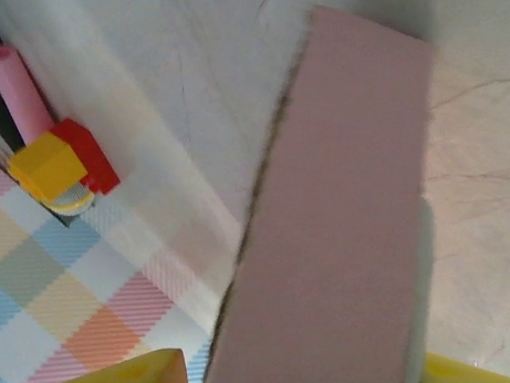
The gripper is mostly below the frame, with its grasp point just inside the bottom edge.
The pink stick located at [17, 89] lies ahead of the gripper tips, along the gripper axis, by 0.26 m.
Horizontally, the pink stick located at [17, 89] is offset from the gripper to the left.
